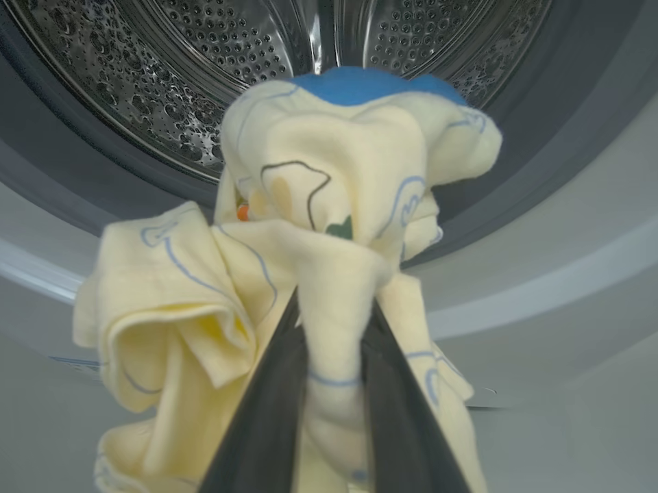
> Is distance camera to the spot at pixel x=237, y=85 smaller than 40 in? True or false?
true
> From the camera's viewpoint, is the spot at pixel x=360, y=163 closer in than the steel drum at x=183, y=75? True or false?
true
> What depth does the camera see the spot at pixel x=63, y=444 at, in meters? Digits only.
0.450
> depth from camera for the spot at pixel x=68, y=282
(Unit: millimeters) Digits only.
258
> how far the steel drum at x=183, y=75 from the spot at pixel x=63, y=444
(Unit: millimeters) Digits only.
514
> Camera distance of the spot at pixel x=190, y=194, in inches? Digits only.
9.9
